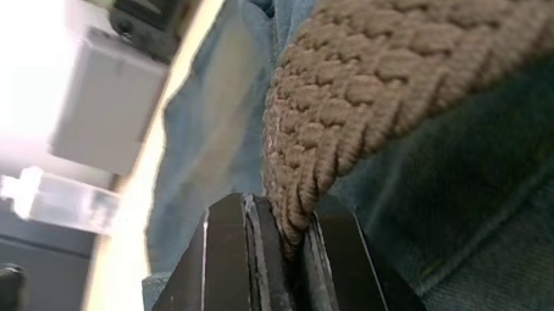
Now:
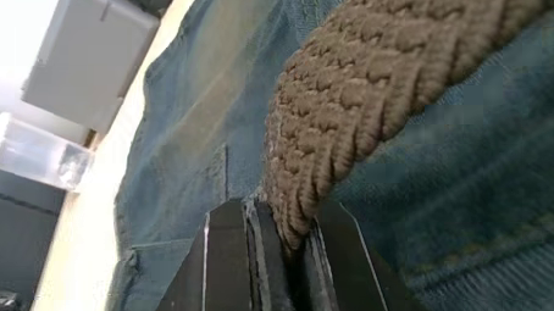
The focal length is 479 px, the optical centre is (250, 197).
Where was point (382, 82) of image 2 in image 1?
on the gripper
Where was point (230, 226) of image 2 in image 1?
on the gripper
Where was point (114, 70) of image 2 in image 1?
[132, 117]
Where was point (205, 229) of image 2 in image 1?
on the gripper
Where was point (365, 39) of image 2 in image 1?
on the gripper
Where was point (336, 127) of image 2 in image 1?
on the gripper
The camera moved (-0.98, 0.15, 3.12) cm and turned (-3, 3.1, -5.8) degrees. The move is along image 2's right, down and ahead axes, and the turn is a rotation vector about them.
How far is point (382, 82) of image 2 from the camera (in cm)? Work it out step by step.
Match in image 1: it moves with the camera, so can't triangulate
Depth by eye ≈ 5.9 cm
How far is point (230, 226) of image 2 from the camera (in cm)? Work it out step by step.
Match in image 1: it moves with the camera, so can't triangulate
Depth by eye ≈ 7.2 cm
